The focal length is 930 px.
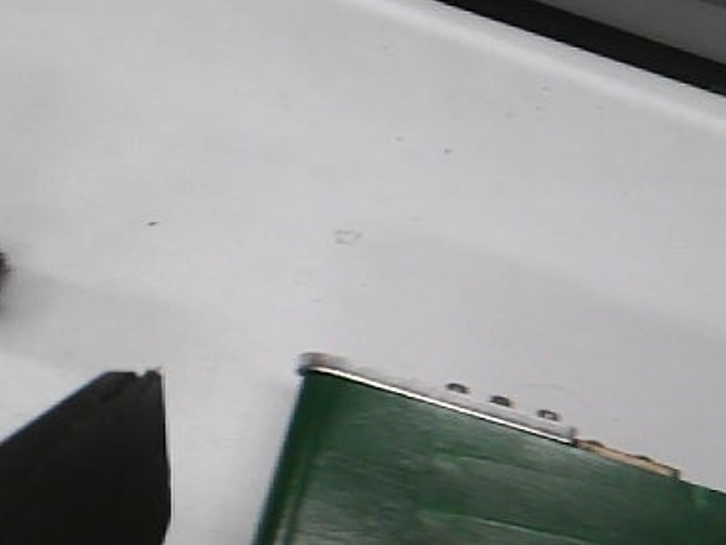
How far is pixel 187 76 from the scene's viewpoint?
0.371m

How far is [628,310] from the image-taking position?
356 mm

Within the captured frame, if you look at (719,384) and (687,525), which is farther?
(719,384)

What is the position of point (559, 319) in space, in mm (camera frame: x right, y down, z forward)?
(75, 18, 352)

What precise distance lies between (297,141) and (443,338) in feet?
0.316

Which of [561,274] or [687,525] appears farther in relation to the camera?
[561,274]

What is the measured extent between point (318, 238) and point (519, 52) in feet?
0.403

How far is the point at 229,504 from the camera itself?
1.046 feet

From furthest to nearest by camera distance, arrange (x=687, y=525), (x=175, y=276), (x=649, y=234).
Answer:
1. (x=649, y=234)
2. (x=175, y=276)
3. (x=687, y=525)

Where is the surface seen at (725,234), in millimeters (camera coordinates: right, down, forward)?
(149, -15, 372)

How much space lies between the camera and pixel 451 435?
0.869 feet

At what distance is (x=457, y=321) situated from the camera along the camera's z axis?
34.7 centimetres

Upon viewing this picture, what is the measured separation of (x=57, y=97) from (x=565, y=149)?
198 mm

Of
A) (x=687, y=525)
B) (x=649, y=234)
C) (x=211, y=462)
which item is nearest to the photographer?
(x=687, y=525)

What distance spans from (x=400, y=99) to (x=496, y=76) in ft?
0.143

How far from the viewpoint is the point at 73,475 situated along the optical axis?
0.300ft

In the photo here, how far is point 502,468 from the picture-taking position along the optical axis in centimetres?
26.4

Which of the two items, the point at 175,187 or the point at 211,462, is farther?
the point at 175,187

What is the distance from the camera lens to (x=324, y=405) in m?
0.264

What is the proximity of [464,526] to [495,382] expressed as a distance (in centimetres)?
9.0

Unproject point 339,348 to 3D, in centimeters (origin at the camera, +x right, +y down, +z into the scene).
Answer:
(-0.8, 2.7, 34.0)

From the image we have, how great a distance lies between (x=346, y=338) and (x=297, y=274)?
30 millimetres

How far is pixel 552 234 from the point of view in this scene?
36.3 centimetres
